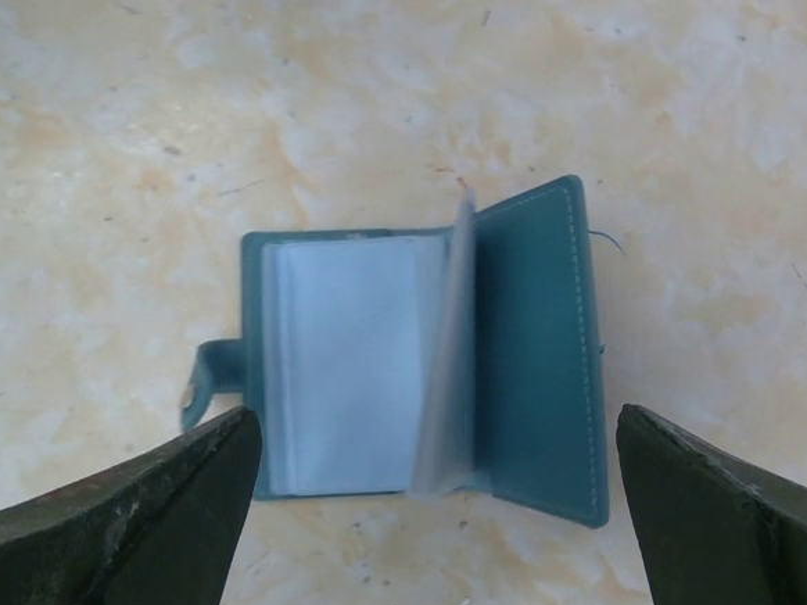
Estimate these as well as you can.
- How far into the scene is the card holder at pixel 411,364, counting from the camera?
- 23.2 cm
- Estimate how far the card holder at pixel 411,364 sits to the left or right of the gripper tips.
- left: 1.2 cm
